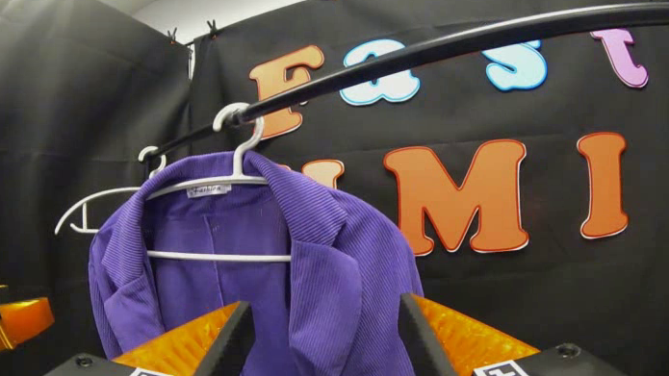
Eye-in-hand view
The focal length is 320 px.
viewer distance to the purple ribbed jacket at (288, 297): 32.2 centimeters
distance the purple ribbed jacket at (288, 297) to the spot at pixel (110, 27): 118.3 centimeters
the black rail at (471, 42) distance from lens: 16.5 centimeters
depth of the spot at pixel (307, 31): 102.2 centimeters
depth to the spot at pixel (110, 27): 74.0 centimeters
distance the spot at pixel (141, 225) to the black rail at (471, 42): 38.0 centimeters
